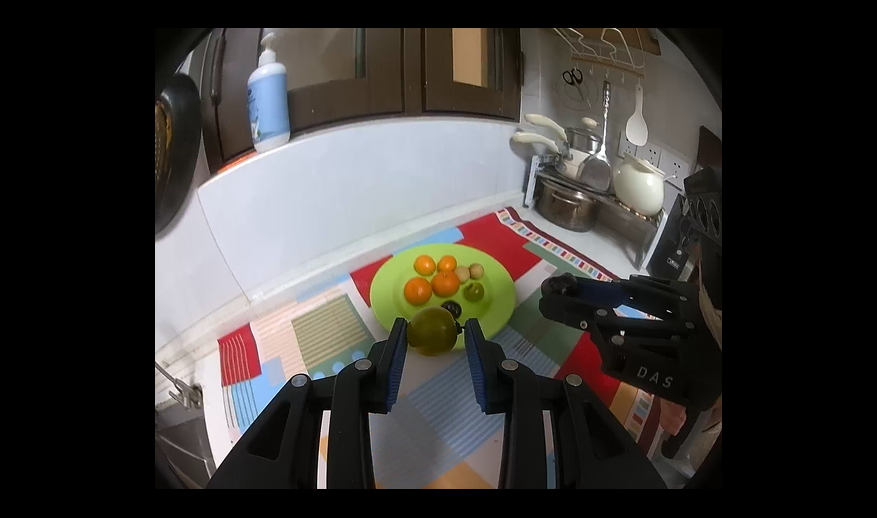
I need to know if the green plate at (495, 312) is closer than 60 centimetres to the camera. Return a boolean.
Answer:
True
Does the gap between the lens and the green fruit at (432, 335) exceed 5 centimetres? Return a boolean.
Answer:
True
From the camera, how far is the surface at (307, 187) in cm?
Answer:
Its depth is about 25.0 centimetres.
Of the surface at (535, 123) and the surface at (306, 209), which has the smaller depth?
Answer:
It looks like the surface at (306, 209) is nearer.
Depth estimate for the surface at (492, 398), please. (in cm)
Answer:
Around 6.6 centimetres.
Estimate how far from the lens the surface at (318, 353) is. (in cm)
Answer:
About 24.8 centimetres.
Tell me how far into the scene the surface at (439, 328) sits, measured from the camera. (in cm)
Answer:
Looks like 10.7 centimetres.
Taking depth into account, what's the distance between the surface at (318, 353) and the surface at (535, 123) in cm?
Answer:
It comes to 60.4 centimetres.
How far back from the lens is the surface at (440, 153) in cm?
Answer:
Roughly 35.8 centimetres from the viewpoint.
